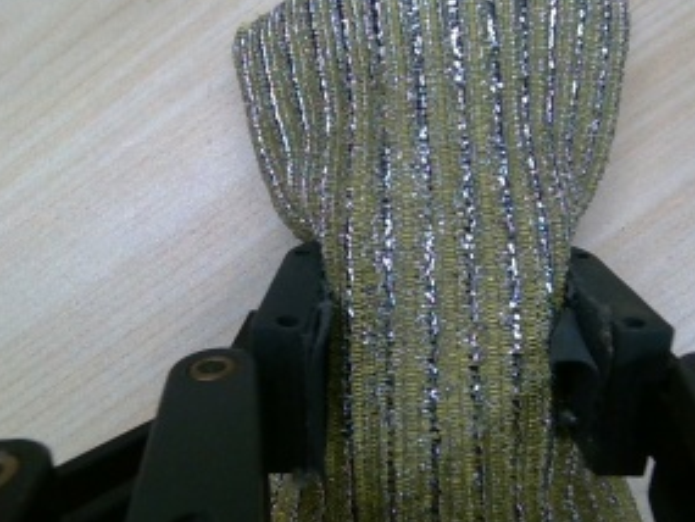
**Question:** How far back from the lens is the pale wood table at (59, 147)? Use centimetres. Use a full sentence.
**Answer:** In camera coordinates, the pale wood table at (59, 147) has a depth of 13.5 cm.

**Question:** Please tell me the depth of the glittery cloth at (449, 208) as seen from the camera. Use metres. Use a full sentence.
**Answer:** The distance from the camera to the glittery cloth at (449, 208) is 0.082 m.

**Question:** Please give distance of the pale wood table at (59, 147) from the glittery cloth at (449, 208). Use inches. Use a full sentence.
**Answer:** Measured in 3D, the distance from the pale wood table at (59, 147) to the glittery cloth at (449, 208) is 4.0 in.

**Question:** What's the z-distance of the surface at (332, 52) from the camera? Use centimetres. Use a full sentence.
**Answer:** The distance between the lens and the surface at (332, 52) is 9.0 cm.

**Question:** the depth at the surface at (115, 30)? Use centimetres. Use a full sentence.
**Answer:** From the lens, the surface at (115, 30) is about 13.7 cm away.

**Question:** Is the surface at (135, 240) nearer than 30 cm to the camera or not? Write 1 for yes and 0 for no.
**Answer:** 1

